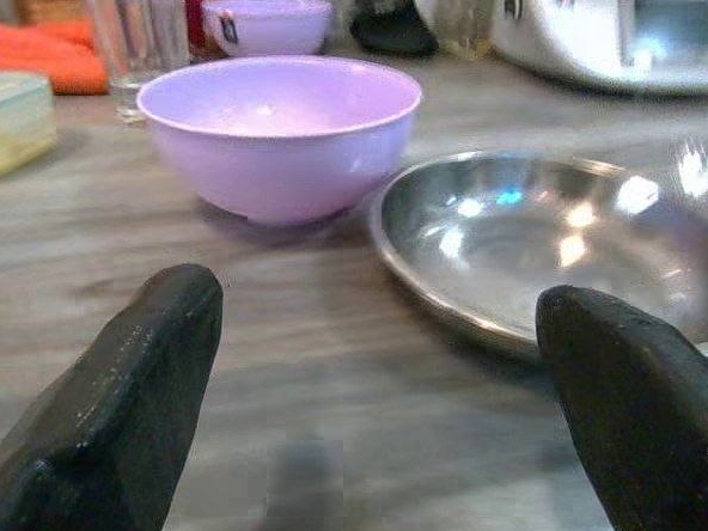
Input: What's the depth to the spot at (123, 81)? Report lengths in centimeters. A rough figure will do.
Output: ~37 cm
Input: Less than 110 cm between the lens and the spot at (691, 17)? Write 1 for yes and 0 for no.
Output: 1
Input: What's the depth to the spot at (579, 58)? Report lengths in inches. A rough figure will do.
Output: ~18 in
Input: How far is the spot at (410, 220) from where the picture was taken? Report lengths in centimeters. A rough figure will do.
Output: ~23 cm
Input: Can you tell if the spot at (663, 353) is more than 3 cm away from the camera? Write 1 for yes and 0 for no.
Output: 1
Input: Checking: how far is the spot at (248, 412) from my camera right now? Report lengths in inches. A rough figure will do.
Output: ~6 in
